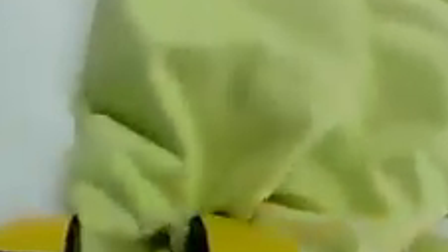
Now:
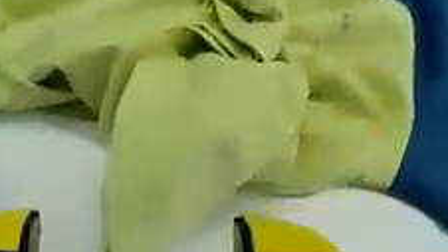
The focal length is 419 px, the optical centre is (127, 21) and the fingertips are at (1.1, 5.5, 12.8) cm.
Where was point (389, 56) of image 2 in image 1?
out of view
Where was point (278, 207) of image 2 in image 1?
[432, 218]
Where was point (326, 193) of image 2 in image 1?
out of view
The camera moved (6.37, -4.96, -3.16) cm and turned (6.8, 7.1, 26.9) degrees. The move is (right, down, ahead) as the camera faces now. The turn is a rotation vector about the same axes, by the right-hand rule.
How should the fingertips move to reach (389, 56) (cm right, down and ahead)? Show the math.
Same point in image 1: out of view, so can't triangulate
Estimated depth ≈ 18.6 cm
Right of the camera ≈ 13.6 cm
Down from the camera ≈ 1.8 cm
From the fingertips = (right, down, depth) - fingertips = (13.6, 1.8, 18.6) - (1.1, 5.5, 12.8) = (12.5, -3.7, 5.8) cm
If I closed now, would that point be between the fingertips? no
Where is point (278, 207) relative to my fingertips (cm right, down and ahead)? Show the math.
Same point in image 1: (432, 218)
Lens distortion: too large to triangulate
Estimated depth ≈ 15.6 cm
Right of the camera ≈ 6.4 cm
Down from the camera ≈ 7.8 cm
From the fingertips = (right, down, depth) - fingertips = (6.4, 7.8, 15.6) - (1.1, 5.5, 12.8) = (5.3, 2.3, 2.8) cm
If I closed now, would that point be between the fingertips? no
